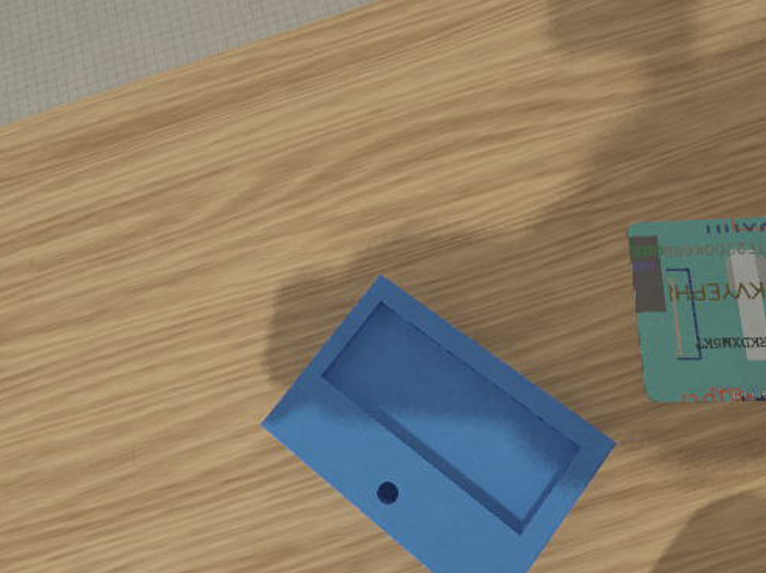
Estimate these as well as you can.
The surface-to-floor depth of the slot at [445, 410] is 0.4 centimeters.
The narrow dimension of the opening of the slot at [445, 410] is 2.7 centimeters.
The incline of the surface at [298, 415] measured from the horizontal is 0°.
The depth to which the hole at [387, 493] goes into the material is 0.8 centimeters.
